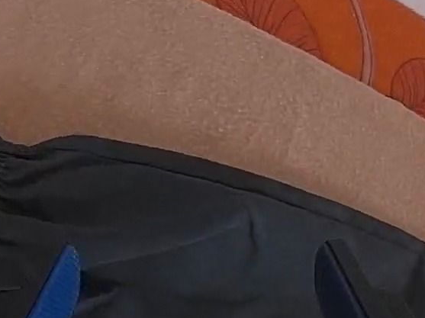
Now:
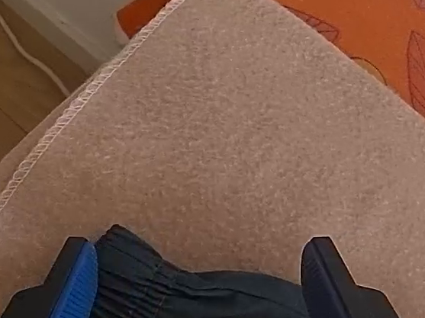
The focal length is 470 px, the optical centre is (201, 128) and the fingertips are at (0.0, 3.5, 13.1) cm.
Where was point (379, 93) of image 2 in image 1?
[181, 1]
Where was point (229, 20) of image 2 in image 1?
out of view
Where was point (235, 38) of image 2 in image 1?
out of view
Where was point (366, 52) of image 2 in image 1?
out of view
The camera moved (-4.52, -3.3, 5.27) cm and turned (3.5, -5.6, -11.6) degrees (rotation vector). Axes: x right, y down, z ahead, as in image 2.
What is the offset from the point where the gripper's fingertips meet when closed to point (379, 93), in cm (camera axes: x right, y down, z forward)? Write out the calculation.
Same point in image 1: (181, 1)
Lens distortion: too large to triangulate
Depth by eye ≈ 17.0 cm
Right of the camera ≈ 6.8 cm
Down from the camera ≈ -1.3 cm
Offset = (right, down, depth) - fingertips = (6.8, -1.3, 17.0) - (0.0, 3.5, 13.1) = (6.8, -4.8, 3.9) cm
If I closed now, would that point be between the fingertips? no
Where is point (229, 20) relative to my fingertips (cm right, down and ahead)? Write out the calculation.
Same point in image 1: out of view, so can't triangulate
Depth by eye ≈ 16.4 cm
Right of the camera = (x - centre x) · depth / focal length = (229 - 201) · 16.4 / 470 = 1.0 cm
Down from the camera = (y - centre y) · depth / focal length = (20 - 128) · 16.4 / 470 = -3.8 cm
Offset = (right, down, depth) - fingertips = (1.0, -3.8, 16.4) - (0.0, 3.5, 13.1) = (1.0, -7.3, 3.3) cm
If I closed now, would that point be between the fingertips? no
